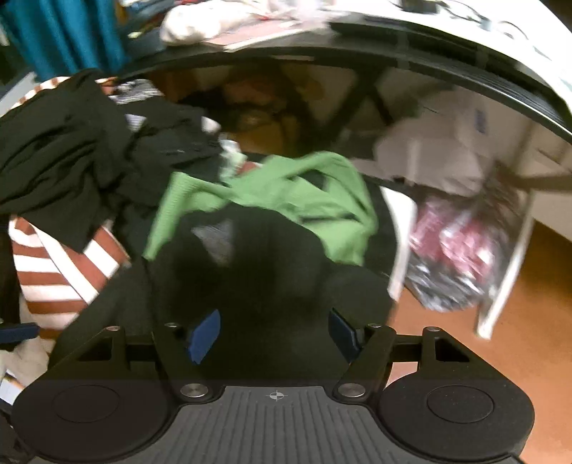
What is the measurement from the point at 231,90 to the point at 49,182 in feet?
2.61

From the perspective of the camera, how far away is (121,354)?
0.07 m

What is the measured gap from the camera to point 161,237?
0.867 feet

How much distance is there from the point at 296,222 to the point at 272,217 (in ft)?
0.09

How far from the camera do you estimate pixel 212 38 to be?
41.5 centimetres

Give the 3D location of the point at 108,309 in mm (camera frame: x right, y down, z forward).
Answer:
(-151, 56, 214)

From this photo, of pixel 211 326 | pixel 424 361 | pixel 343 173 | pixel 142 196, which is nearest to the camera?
pixel 424 361

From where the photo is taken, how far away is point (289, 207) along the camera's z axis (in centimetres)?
32.4

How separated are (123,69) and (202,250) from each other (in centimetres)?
68.5

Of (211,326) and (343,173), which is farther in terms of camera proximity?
(343,173)

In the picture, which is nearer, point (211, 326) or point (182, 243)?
point (211, 326)

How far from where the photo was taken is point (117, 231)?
25.6 cm

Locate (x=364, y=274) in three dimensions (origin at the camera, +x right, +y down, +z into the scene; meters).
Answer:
(0.103, 0.029, 0.287)

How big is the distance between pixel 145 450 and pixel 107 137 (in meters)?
0.28

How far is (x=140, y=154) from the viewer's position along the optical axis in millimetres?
251

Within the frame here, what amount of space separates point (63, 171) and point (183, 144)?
18.6 cm

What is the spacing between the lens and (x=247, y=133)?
78.6cm

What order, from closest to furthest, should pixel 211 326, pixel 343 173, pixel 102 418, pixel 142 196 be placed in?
pixel 102 418, pixel 211 326, pixel 142 196, pixel 343 173

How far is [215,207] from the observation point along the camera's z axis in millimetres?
294

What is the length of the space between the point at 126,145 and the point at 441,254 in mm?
717

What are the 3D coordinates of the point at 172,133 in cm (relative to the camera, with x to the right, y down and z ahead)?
(-14.5, -16.8, 34.9)

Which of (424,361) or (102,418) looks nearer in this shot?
(102,418)

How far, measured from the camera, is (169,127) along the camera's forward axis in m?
0.35
